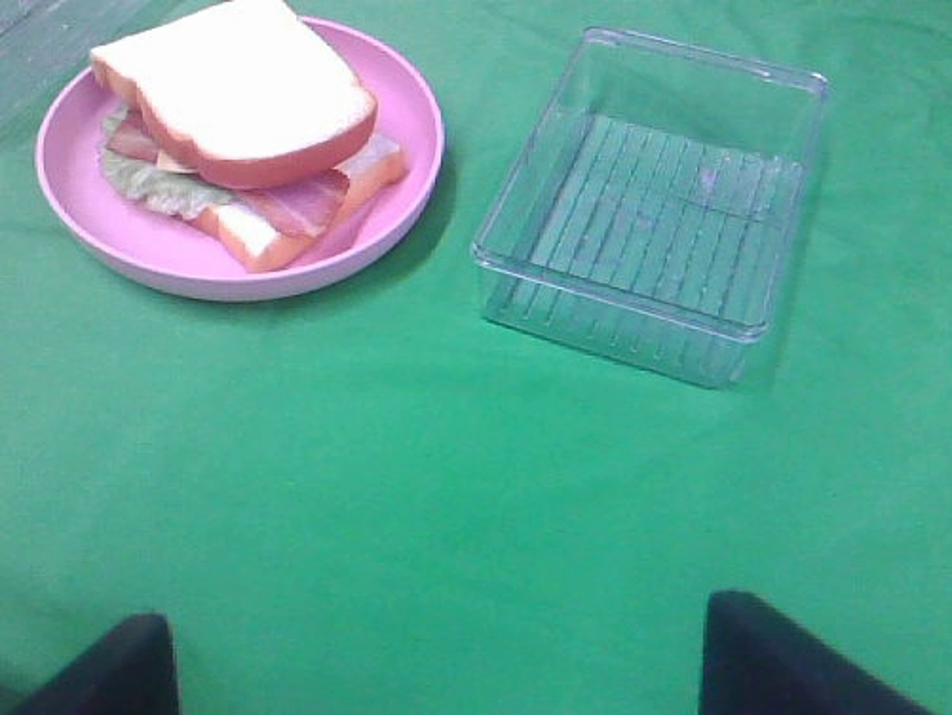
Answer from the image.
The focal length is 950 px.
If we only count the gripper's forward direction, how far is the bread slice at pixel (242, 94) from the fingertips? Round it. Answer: Around 0.40m.
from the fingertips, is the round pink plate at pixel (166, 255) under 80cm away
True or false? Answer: True.
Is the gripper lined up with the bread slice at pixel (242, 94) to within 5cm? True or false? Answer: False.
